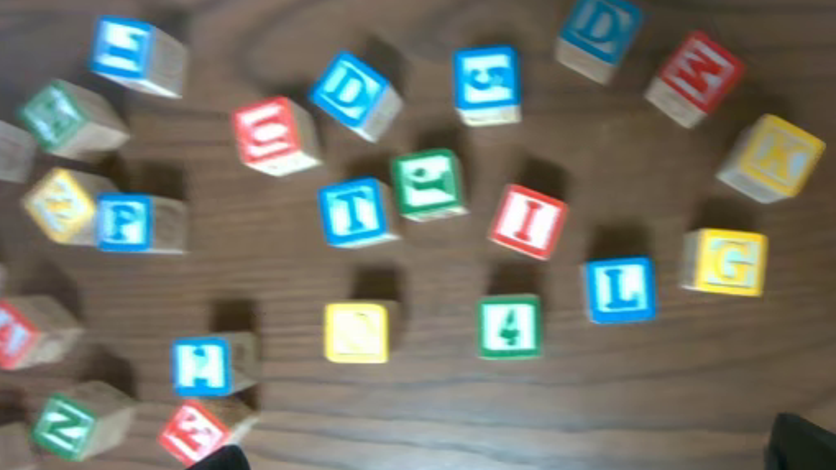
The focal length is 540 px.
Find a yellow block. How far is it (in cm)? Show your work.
Position in the image: (357, 319)
Edge pixels: (324, 332), (388, 332)
Size in the image = 388 - 324 = 64 px
Actual size ~ 3.4 cm
Depth = focal length * actual size / size in the image = 540 * 3.4 / 64 = 28.7 cm
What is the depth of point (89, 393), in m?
0.300
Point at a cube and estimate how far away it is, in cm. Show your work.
Position in the image: (357, 96)
Edge pixels: (326, 73), (391, 122)
Size in the image = sqrt((391 - 326)**2 + (122 - 73)**2) = 81 px
Actual size ~ 4.1 cm
Depth = focal length * actual size / size in the image = 540 * 4.1 / 81 = 27.3 cm
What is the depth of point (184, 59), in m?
0.307
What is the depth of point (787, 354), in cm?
28.7
